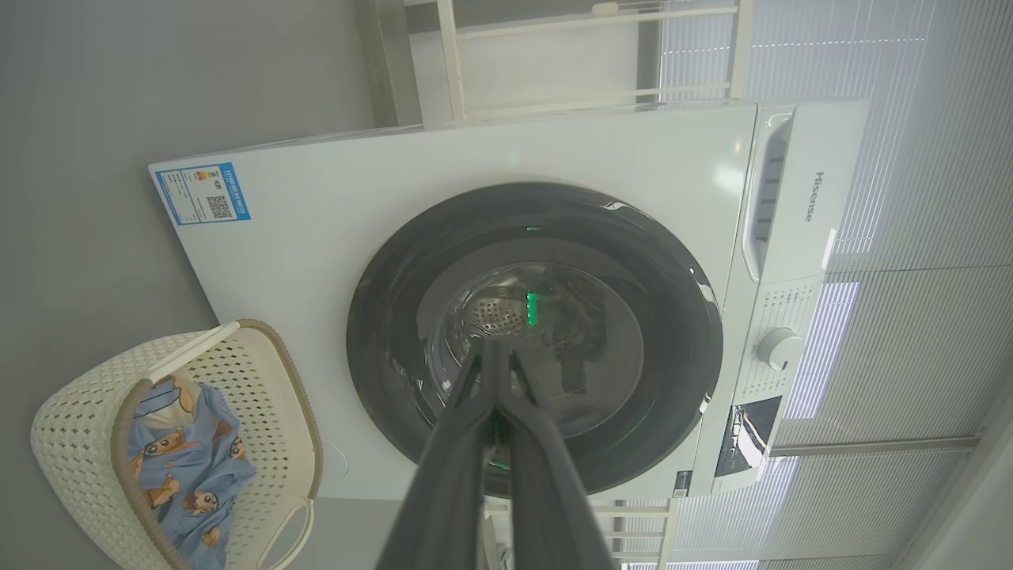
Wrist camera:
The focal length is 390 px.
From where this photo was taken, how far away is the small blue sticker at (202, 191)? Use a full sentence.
From where the picture was taken, the small blue sticker at (202, 191) is about 44.4 centimetres away.

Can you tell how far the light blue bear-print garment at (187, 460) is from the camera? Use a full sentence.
The estimated depth of the light blue bear-print garment at (187, 460) from the camera is 41.4 centimetres.

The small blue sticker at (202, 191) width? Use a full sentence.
The estimated width of the small blue sticker at (202, 191) is 6.5 centimetres.

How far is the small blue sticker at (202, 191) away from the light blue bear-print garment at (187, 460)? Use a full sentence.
Measured in 3D, the distance from the small blue sticker at (202, 191) to the light blue bear-print garment at (187, 460) is 30.1 centimetres.

